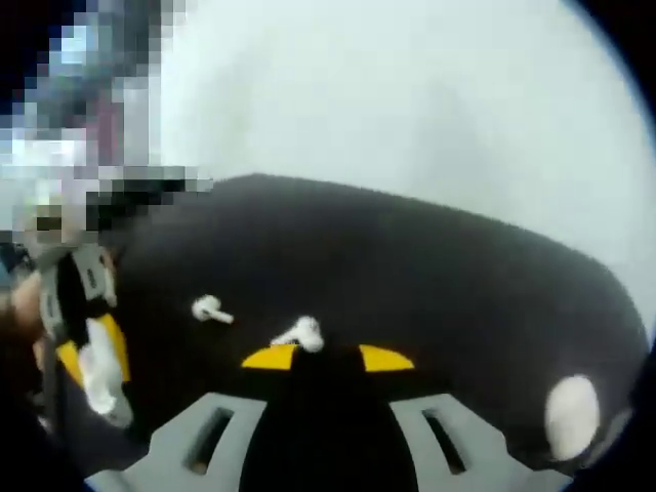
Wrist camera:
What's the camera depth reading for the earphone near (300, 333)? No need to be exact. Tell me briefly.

Looks like 133mm.

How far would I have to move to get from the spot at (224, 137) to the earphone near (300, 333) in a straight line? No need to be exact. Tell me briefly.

roughly 909mm

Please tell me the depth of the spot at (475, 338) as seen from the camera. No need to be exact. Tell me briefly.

Maybe 123mm.

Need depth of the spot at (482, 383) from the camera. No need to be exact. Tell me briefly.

Roughly 89mm from the viewpoint.

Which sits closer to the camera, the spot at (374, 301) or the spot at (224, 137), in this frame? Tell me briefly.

The spot at (374, 301) is closer.

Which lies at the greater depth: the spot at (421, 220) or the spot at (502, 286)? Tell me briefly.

Farther: the spot at (421, 220)

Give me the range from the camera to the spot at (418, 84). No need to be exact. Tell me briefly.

About 343mm.

